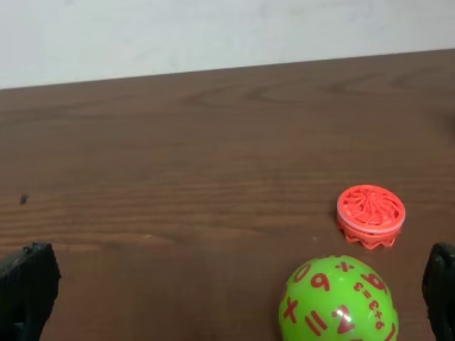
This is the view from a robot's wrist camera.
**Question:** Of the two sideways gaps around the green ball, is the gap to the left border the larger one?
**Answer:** Yes

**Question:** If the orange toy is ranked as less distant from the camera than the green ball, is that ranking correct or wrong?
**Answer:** Wrong

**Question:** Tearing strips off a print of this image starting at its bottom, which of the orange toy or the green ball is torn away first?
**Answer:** The green ball

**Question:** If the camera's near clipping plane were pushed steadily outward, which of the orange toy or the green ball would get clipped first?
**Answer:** The green ball

